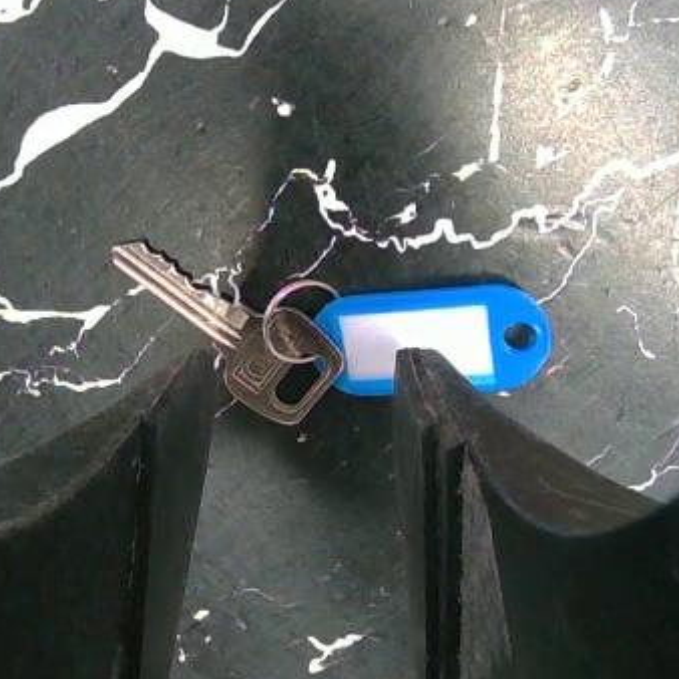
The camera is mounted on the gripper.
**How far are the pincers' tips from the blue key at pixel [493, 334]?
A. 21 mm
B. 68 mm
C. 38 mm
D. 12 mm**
C

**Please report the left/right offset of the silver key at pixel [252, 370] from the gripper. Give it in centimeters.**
1.1 cm to the left

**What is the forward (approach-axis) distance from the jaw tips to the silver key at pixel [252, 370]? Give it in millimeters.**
9 mm

